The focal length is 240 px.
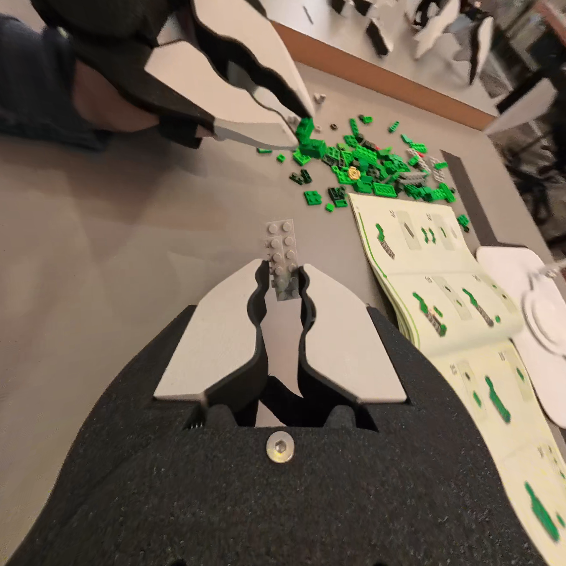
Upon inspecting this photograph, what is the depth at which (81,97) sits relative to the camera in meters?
0.158

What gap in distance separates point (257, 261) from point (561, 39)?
2.064m

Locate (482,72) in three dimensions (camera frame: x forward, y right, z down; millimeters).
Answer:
(3015, 2532, -2674)

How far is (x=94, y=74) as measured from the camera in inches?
5.76

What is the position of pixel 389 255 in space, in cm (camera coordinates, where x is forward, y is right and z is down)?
(26.5, 11.9, -3.0)

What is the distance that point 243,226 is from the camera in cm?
21.6

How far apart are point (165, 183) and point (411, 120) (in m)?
0.418

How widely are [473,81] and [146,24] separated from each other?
0.615 metres

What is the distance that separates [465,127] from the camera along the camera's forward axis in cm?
47.1

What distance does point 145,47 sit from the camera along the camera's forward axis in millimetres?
125

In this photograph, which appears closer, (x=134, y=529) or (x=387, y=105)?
(x=134, y=529)

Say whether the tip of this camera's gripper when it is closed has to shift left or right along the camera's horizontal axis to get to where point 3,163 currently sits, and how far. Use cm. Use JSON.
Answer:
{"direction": "left", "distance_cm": 19.6}

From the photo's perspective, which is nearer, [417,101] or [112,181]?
[112,181]

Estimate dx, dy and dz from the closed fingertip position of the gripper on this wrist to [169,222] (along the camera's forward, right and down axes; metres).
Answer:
(0.050, -0.093, -0.040)

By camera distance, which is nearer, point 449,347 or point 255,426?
point 255,426

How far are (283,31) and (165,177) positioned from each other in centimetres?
27.8

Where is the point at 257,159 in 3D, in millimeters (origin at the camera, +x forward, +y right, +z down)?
(251, -27, -131)

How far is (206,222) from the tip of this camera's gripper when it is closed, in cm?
10.0

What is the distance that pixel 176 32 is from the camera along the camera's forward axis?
14.7 centimetres

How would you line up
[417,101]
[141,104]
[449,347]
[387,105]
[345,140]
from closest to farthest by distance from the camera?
[141,104], [449,347], [345,140], [387,105], [417,101]

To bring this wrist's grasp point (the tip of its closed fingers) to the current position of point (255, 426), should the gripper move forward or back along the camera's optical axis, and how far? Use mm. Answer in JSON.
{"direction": "forward", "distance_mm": 20}

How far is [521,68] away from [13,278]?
546.9cm

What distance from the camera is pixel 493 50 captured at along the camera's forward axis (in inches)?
138.27

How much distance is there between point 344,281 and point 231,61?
0.187 meters

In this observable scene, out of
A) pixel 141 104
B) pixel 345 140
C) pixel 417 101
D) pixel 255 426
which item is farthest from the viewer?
pixel 417 101

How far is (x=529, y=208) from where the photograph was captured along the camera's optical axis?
197.9 centimetres

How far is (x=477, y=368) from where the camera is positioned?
0.817ft
